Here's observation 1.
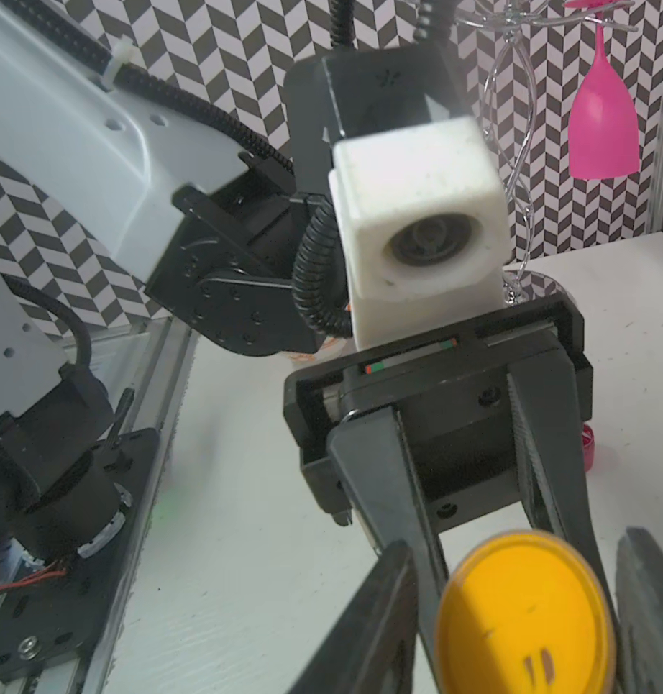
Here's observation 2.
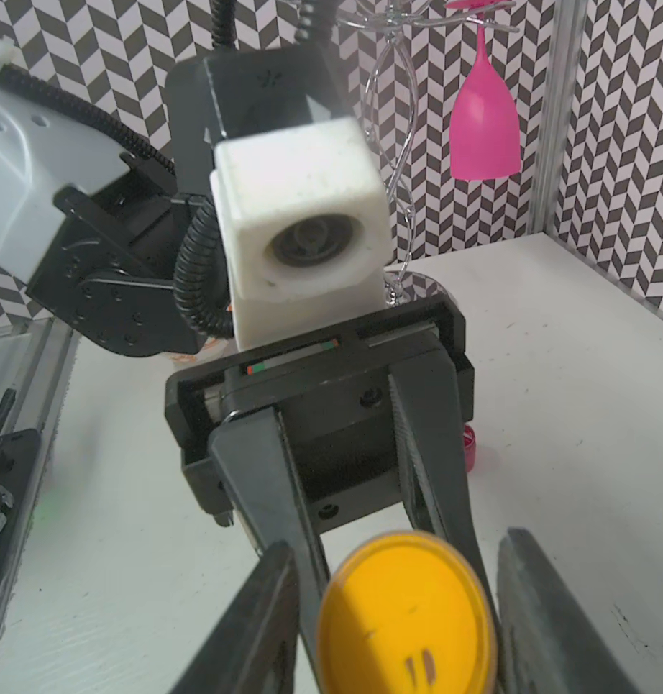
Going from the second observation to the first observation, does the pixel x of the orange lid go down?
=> no
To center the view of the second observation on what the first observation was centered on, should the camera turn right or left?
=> left
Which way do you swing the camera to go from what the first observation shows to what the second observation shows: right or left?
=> right
